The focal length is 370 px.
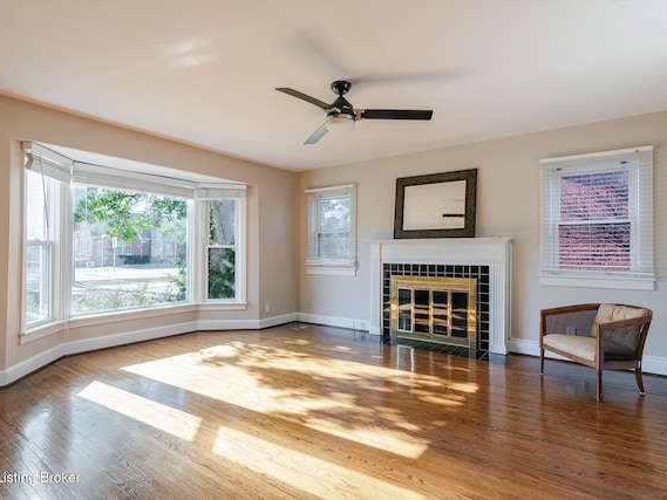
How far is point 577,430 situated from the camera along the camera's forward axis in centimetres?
258

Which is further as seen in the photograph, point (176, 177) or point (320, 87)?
point (176, 177)

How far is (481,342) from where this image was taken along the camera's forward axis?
14.9 ft

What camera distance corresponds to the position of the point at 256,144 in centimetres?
475

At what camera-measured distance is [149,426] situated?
2520 mm

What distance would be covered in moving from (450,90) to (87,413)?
3.86 m

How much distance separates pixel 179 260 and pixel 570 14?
16.7 ft

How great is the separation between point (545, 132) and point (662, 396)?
282 cm

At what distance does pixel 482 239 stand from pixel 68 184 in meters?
4.83

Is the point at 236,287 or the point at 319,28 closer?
the point at 319,28

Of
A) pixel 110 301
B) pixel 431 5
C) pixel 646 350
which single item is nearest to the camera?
pixel 431 5

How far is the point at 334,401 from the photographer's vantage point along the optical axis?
9.91 feet

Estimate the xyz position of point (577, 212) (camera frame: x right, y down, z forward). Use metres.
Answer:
(2.67, -0.41, 4.14)

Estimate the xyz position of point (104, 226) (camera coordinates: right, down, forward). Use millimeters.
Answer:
(-2914, -299, 4643)

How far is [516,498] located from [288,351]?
298 cm

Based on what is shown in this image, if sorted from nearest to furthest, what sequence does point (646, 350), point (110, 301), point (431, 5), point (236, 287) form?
point (431, 5) → point (646, 350) → point (110, 301) → point (236, 287)

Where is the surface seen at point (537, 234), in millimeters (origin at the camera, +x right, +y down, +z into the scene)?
(2357, -177, 4364)

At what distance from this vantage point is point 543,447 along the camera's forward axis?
2.33 metres

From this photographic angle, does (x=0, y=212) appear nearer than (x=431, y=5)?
No

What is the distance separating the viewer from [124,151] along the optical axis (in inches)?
161

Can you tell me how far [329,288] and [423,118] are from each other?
3.52 m

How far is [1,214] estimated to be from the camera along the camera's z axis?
3181 mm

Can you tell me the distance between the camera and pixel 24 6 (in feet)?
6.68
